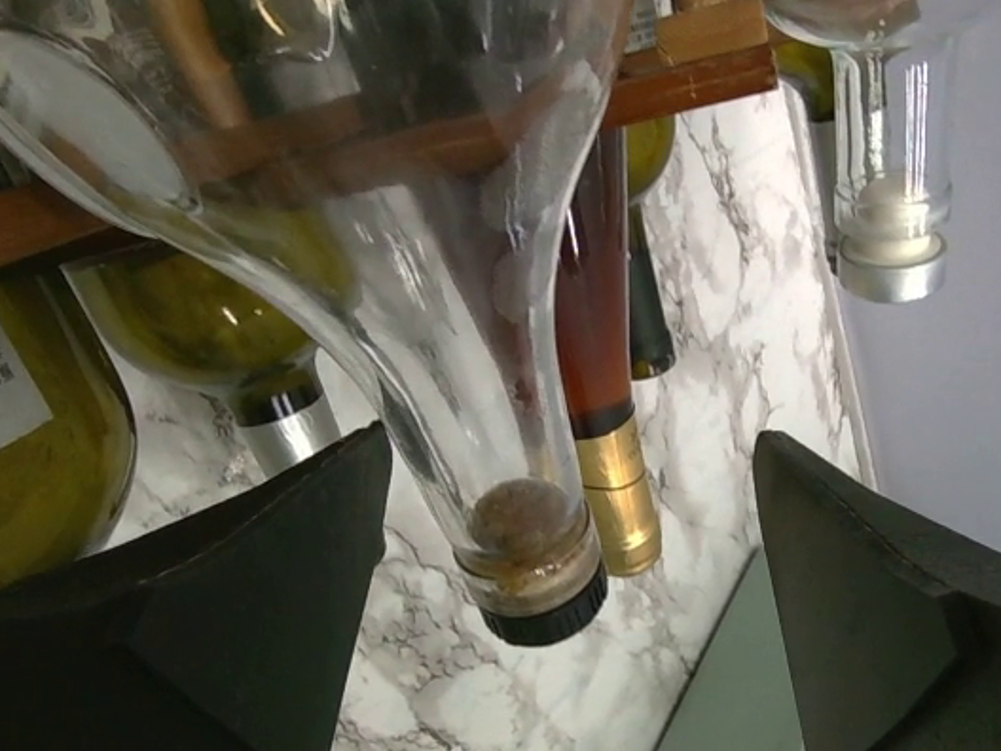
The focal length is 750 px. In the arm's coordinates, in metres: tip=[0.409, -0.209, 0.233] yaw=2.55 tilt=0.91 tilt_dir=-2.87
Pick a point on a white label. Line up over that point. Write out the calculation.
White label: at (18, 402)
Going straight down, the gripper lands at: (569, 448)
Error right in the picture ≈ -0.085 m
Error up in the picture ≈ 0.017 m
Picture right, in the arm's axes = (cos(yaw), sin(yaw)) = (cos(2.55), sin(2.55)) = (-0.830, 0.558)
Picture up, in the arm's axes = (-sin(yaw), cos(yaw)) = (-0.558, -0.830)
Move = error right * picture right + error up * picture up = -0.085 * (-0.830, 0.558) + 0.017 * (-0.558, -0.830) = (0.061, -0.062) m
Target = tip + move = (0.409, -0.209) + (0.061, -0.062) = (0.470, -0.271) m
Distance to move = sqrt(0.061^2 + (-0.062)^2) = 0.087 m
Lined up already (within 0.02 m)? 0.087 >= 0.02, so no
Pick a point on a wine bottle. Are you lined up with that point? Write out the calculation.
Wine bottle: at (590, 283)
Going straight down, the gripper lands at: (569, 448)
Error right in the picture ≈ 0.053 m
Error up in the picture ≈ 0.023 m
Picture right, in the arm's axes = (cos(yaw), sin(yaw)) = (cos(2.55), sin(2.55)) = (-0.830, 0.558)
Picture up, in the arm's axes = (-sin(yaw), cos(yaw)) = (-0.558, -0.830)
Move = error right * picture right + error up * picture up = 0.053 * (-0.830, 0.558) + 0.023 * (-0.558, -0.830) = (-0.057, 0.010) m
Target = tip + move = (0.409, -0.209) + (-0.057, 0.010) = (0.352, -0.199) m
Distance to move = sqrt((-0.057)^2 + 0.010^2) = 0.058 m
Lined up (within 0.02 m)? 0.058 >= 0.02, so no
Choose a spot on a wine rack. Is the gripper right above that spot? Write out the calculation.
Wine rack: at (713, 55)
Going straight down, the gripper lands at: (569, 448)
Error right in the picture ≈ 0.025 m
Error up in the picture ≈ 0.076 m
Picture right, in the arm's axes = (cos(yaw), sin(yaw)) = (cos(2.55), sin(2.55)) = (-0.830, 0.558)
Picture up, in the arm's axes = (-sin(yaw), cos(yaw)) = (-0.558, -0.830)
Move = error right * picture right + error up * picture up = 0.025 * (-0.830, 0.558) + 0.076 * (-0.558, -0.830) = (-0.063, -0.049) m
Target = tip + move = (0.409, -0.209) + (-0.063, -0.049) = (0.346, -0.258) m
Distance to move = sqrt((-0.063)^2 + (-0.049)^2) = 0.080 m
Lined up (within 0.02 m)? 0.080 >= 0.02, so no
